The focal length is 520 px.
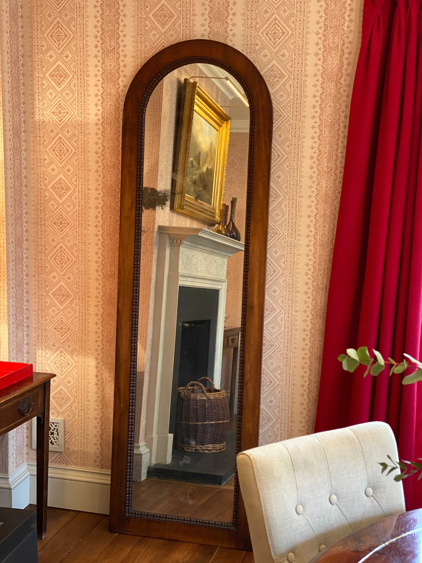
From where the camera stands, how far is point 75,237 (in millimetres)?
2564

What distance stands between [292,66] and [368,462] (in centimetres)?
175

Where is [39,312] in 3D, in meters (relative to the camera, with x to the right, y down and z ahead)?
(-0.88, 0.16, 2.63)

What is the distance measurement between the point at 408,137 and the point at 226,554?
1.91m

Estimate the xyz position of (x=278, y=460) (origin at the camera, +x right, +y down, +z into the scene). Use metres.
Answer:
(0.15, 0.41, 1.18)

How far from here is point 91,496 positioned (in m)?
2.56

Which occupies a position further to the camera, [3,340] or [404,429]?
[3,340]

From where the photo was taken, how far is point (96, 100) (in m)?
2.50

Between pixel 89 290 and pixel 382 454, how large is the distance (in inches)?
65.5

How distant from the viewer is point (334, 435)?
1.32 meters

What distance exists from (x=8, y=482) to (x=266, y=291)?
1.54m

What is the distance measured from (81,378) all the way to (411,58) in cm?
208

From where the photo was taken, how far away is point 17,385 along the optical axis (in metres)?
2.13

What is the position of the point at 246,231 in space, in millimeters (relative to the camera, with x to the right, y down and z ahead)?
(158, -220, 2275)

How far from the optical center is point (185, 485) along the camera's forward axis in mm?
2301

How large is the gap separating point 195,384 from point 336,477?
3.64ft

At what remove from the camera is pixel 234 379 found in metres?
2.30

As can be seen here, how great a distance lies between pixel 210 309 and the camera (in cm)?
228

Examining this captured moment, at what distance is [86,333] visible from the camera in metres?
2.58
